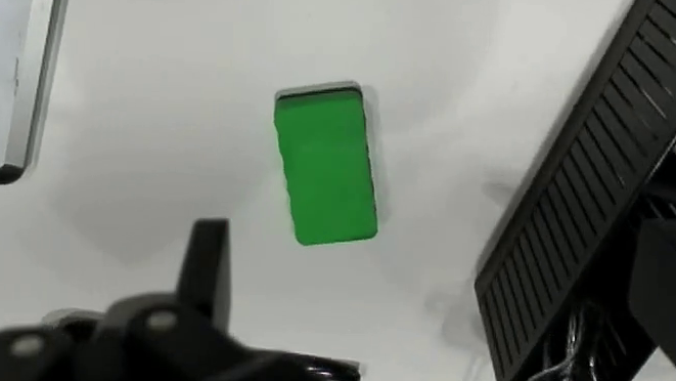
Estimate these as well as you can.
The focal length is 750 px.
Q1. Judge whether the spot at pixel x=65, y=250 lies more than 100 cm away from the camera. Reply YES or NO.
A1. NO

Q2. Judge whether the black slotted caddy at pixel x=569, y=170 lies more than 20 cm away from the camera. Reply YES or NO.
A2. YES

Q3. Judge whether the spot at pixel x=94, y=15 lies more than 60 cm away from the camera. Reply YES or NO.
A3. NO

